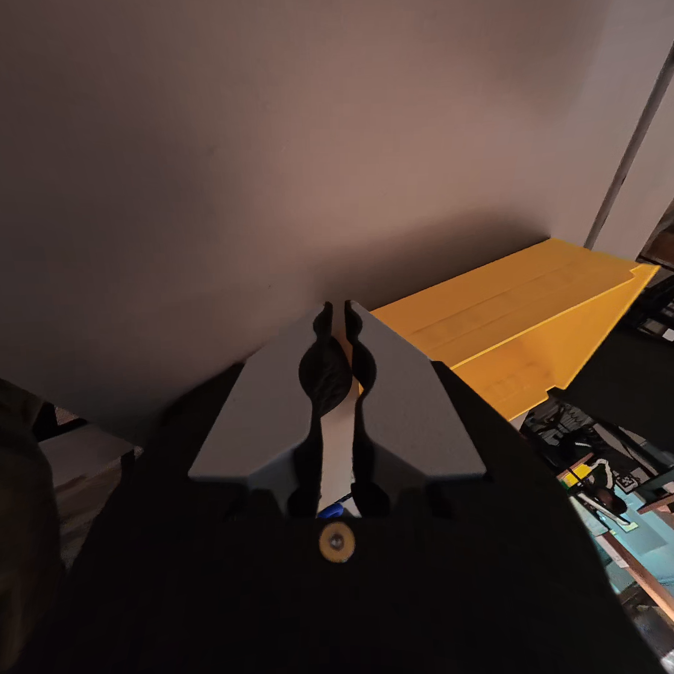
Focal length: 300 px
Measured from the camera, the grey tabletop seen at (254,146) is 7 inches away.
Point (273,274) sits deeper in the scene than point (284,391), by 6 inches.
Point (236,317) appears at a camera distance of 9 inches.
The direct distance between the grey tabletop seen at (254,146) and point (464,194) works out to 7 inches.
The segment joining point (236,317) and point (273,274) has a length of 2 inches.
